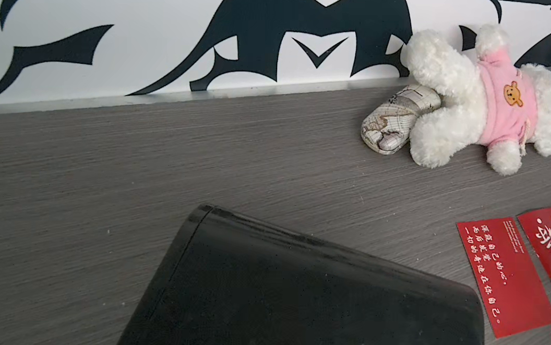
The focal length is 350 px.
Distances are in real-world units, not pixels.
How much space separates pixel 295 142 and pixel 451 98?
23.6 cm

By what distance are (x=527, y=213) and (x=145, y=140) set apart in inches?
21.10

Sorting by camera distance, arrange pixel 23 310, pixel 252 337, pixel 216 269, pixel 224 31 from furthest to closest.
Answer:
pixel 224 31 > pixel 23 310 > pixel 216 269 > pixel 252 337

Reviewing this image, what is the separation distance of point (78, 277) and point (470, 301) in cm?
35.8

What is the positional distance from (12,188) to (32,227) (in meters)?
0.051

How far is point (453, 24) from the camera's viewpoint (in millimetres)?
551

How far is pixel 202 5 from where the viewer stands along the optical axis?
1.529 feet

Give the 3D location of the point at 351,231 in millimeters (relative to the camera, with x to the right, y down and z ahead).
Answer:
(96, 69, 429)

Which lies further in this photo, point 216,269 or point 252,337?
point 216,269

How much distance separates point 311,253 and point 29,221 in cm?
32.7

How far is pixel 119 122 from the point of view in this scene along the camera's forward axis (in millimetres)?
503

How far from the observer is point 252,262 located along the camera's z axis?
0.216m

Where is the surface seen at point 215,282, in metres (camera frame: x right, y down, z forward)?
(-0.030, 0.056, 0.209)

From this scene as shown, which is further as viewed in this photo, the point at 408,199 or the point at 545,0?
the point at 545,0

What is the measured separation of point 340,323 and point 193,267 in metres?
0.087

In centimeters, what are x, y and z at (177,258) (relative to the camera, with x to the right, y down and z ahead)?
(-5.0, 4.4, 21.7)

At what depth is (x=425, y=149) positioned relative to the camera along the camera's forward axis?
44.2cm

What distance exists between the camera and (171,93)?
1.777 ft

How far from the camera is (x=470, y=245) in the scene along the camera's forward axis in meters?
0.420

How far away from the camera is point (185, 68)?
1.723ft

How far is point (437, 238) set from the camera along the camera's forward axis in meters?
0.427

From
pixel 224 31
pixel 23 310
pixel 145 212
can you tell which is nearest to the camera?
pixel 23 310

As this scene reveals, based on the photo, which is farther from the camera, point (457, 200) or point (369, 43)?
point (369, 43)
